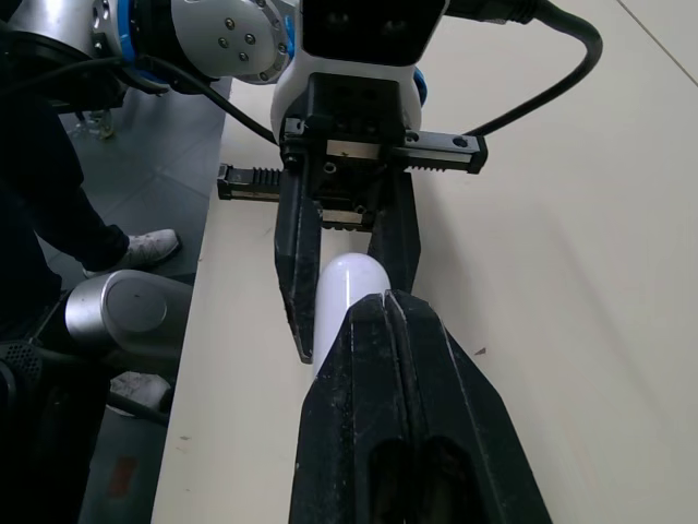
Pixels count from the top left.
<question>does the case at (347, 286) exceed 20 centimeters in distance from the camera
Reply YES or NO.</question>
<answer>NO</answer>
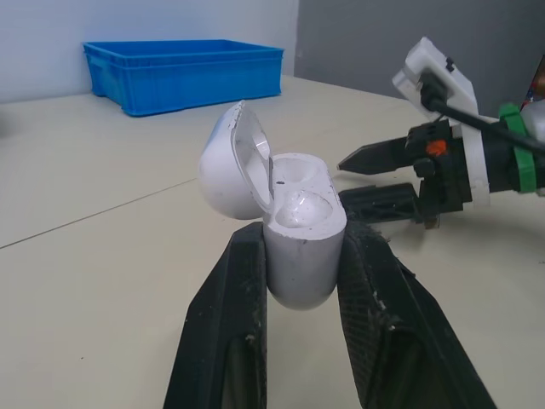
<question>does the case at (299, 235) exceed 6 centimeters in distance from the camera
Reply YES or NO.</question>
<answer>YES</answer>
